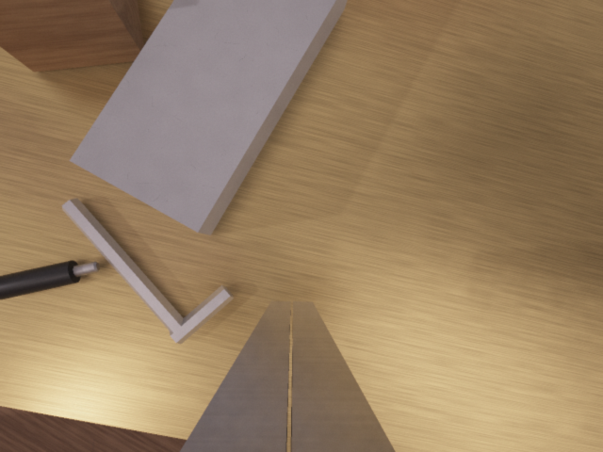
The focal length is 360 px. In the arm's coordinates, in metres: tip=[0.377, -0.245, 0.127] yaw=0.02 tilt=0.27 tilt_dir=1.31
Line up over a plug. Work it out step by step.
Plug: pixel (44, 278)
Where the gripper would land: (283, 293)
Offset right in the image ≈ -0.112 m
Offset up in the image ≈ 0.007 m
Image right, in the arm's axes = (cos(yaw), sin(yaw)) = (cos(0.02), sin(0.02)) = (1.000, 0.020)
Image up, in the arm's axes = (-sin(yaw), cos(yaw)) = (-0.020, 1.000)
Move = offset right · image right + offset up · image up = -0.112 · (1.000, 0.020) + 0.007 · (-0.020, 1.000) = (-0.112, 0.005) m
Goal = tip + move = (0.377, -0.245) + (-0.112, 0.005) = (0.265, -0.240) m
Distance to move = √((-0.112)² + 0.005²) = 0.112 m
Lined up before moving (within 0.02 m)? 0.112 ≥ 0.02, so no
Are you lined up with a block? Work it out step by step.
Block: pixel (204, 102)
Where the gripper would land: (283, 293)
Offset right in the image ≈ -0.037 m
Offset up in the image ≈ 0.085 m
Image right, in the arm's axes = (cos(yaw), sin(yaw)) = (cos(0.02), sin(0.02)) = (1.000, 0.020)
Image up, in the arm's axes = (-sin(yaw), cos(yaw)) = (-0.020, 1.000)
Move = offset right · image right + offset up · image up = -0.037 · (1.000, 0.020) + 0.085 · (-0.020, 1.000) = (-0.039, 0.084) m
Goal = tip + move = (0.377, -0.245) + (-0.039, 0.084) = (0.338, -0.161) m
Distance to move = √((-0.039)² + 0.084²) = 0.093 m
Lined up (within 0.02 m)? 0.093 ≥ 0.02, so no
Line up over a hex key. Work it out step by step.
Hex key: pixel (141, 281)
Where the gripper would land: (283, 293)
Offset right in the image ≈ -0.070 m
Offset up in the image ≈ 0.006 m
Image right, in the arm's axes = (cos(yaw), sin(yaw)) = (cos(0.02), sin(0.02)) = (1.000, 0.020)
Image up, in the arm's axes = (-sin(yaw), cos(yaw)) = (-0.020, 1.000)
Move = offset right · image right + offset up · image up = -0.070 · (1.000, 0.020) + 0.006 · (-0.020, 1.000) = (-0.070, 0.005) m
Goal = tip + move = (0.377, -0.245) + (-0.070, 0.005) = (0.307, -0.240) m
Distance to move = √((-0.070)² + 0.005²) = 0.070 m
Lined up before moving (within 0.02 m)? 0.070 ≥ 0.02, so no
